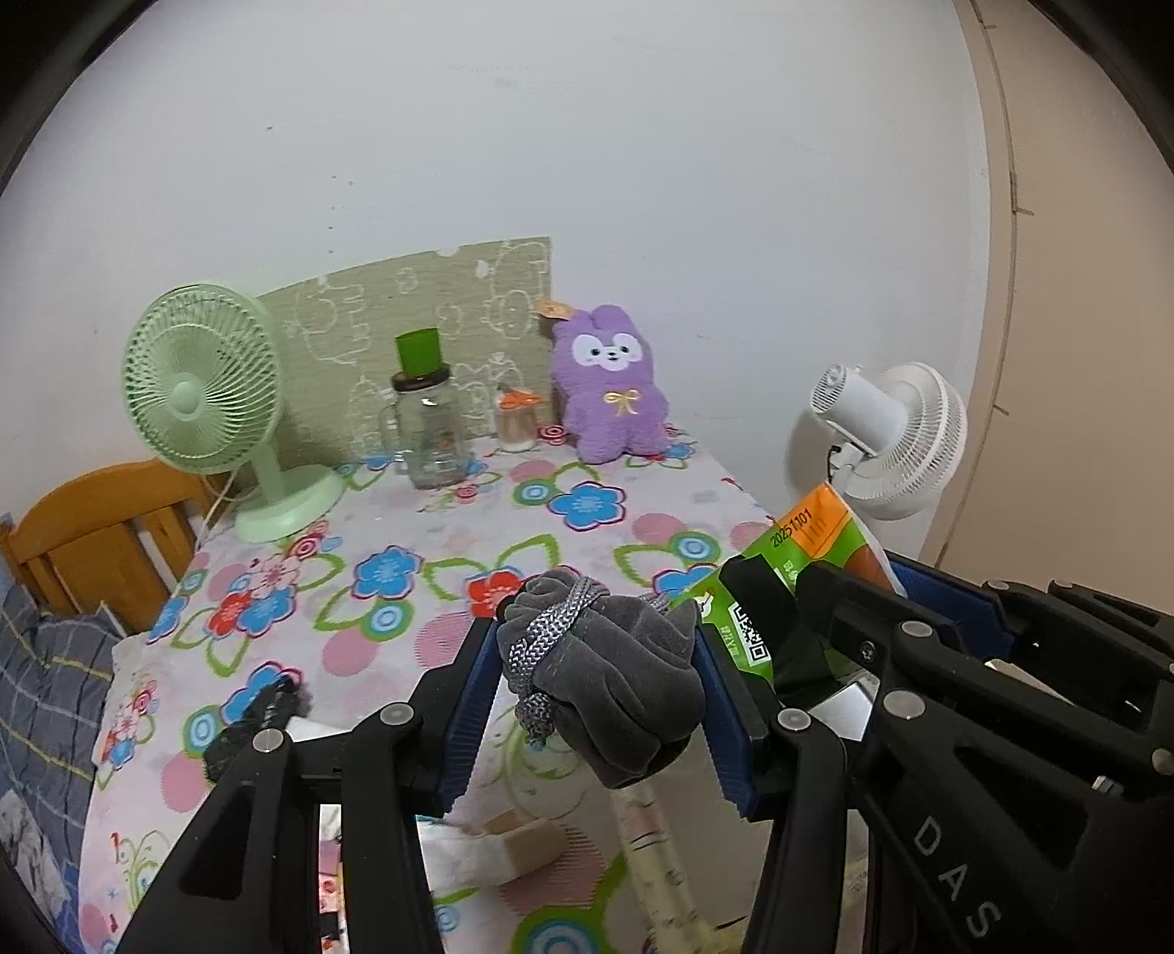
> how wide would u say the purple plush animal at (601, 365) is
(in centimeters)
11.5 cm or so.
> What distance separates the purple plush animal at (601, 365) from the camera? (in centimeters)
I'd say 53.7 cm.
